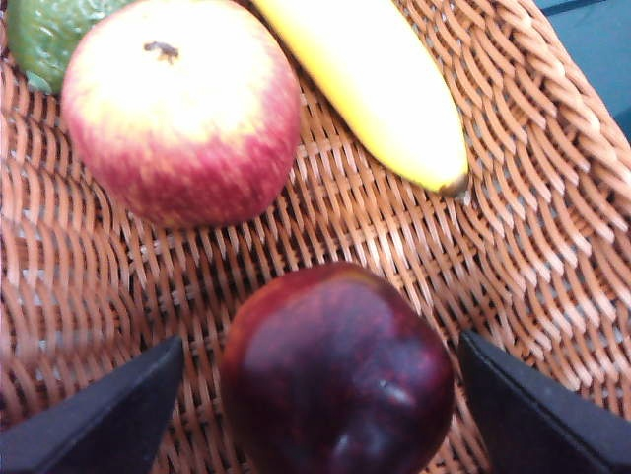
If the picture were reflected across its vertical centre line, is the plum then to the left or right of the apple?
Left.
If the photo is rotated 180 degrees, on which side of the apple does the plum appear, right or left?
Left.
